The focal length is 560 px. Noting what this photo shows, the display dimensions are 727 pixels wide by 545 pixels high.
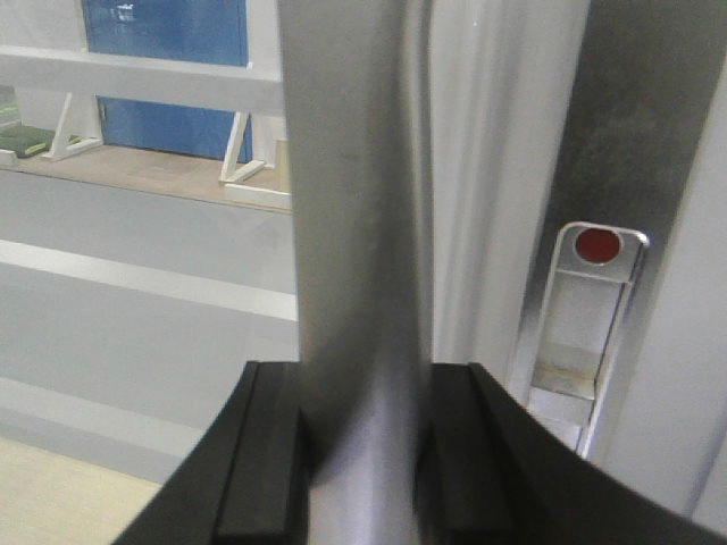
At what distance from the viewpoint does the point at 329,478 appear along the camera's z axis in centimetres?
8.9

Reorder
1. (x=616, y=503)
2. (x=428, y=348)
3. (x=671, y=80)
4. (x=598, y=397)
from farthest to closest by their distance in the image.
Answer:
1. (x=598, y=397)
2. (x=671, y=80)
3. (x=428, y=348)
4. (x=616, y=503)

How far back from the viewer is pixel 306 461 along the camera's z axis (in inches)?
3.34

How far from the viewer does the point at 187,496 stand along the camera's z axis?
0.068 meters

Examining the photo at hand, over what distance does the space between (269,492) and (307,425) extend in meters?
0.019

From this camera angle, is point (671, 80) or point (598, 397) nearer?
point (671, 80)

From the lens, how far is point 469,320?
226mm

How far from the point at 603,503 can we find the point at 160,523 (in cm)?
5.1

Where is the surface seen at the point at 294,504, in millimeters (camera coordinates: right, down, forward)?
(-8, 31, 70)

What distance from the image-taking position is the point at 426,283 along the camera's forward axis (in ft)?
0.272

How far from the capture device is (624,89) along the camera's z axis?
16.7 centimetres

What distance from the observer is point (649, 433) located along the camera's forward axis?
8.49 inches

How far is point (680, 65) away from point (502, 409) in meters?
0.120

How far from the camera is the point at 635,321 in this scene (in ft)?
0.675

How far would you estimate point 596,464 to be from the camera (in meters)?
0.231

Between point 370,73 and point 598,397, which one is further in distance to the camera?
point 598,397

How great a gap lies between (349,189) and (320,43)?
18 millimetres

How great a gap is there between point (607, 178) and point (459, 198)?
48 mm

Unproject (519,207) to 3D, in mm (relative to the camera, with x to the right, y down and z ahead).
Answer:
(58, -16, 200)

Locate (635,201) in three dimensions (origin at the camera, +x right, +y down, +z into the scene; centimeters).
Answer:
(8.9, -1.7, 18.1)

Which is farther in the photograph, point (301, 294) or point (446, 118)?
point (446, 118)

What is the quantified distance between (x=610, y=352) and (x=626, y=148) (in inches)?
3.32

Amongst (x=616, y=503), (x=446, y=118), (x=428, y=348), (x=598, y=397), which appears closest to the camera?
(x=616, y=503)
